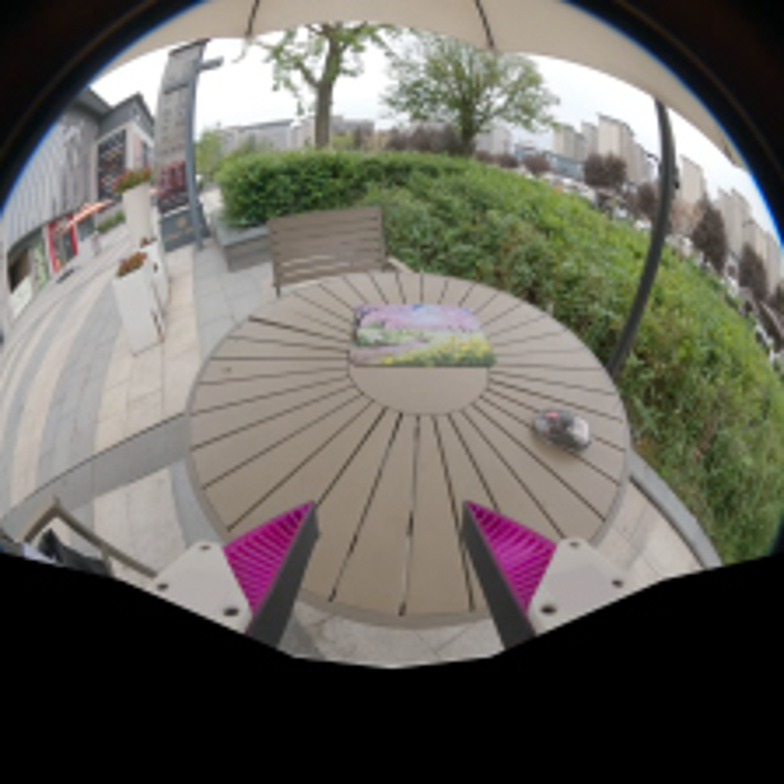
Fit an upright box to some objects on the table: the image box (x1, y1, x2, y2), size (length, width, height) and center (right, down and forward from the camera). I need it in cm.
computer mouse: [536, 410, 592, 452], [9.3, 4.9, 3.6], [26.6, 6.3, 42.2] cm

